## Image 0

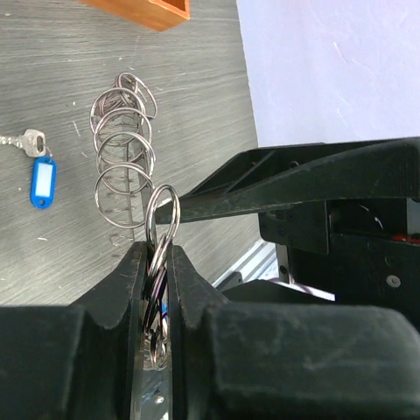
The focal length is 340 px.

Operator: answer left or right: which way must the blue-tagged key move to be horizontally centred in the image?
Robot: Right
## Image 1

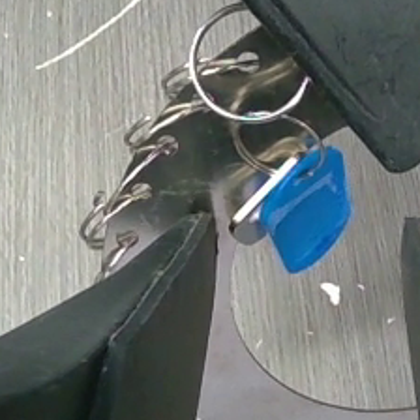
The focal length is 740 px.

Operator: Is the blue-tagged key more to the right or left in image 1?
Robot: Right
